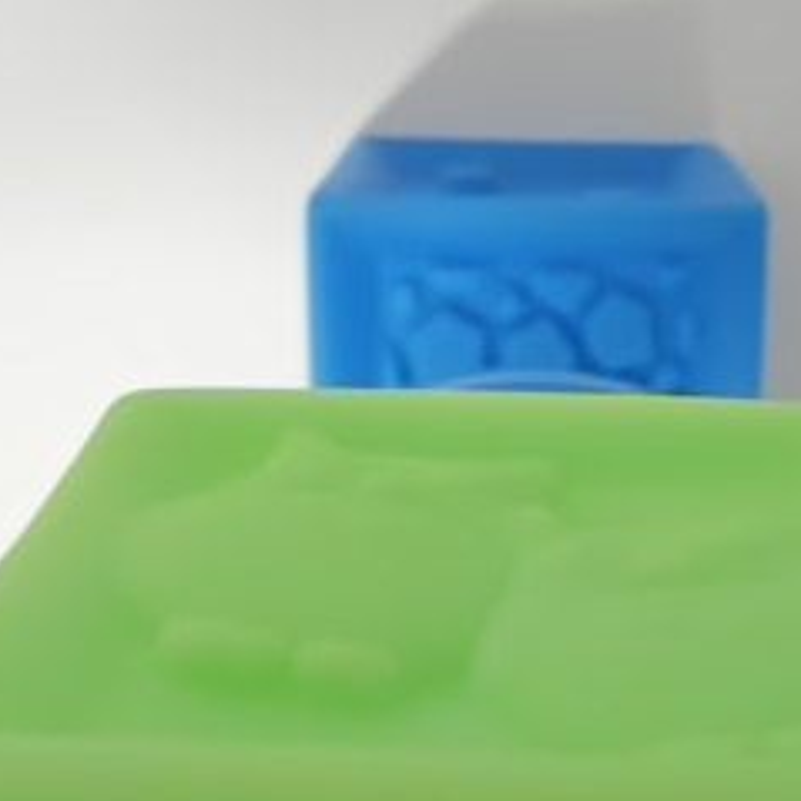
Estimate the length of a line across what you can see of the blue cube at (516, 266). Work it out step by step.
Real span ≈ 5.3 cm
Edge pixels: (309, 264), (765, 270)
Span in the image = √((765 - 309)² + (270 - 264)²) = 456 px
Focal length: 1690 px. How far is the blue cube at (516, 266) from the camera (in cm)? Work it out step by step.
Depth = focal length × real span / span in the image = 1690 × 5.3 / 456 = 19.6 cm
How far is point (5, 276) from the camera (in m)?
0.251
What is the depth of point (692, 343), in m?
0.202
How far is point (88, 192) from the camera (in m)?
0.247
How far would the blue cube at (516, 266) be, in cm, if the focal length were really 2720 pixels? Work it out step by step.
Depth = focal length × real span / span in the image = 2720 × 5.3 / 456 = 31.6 cm
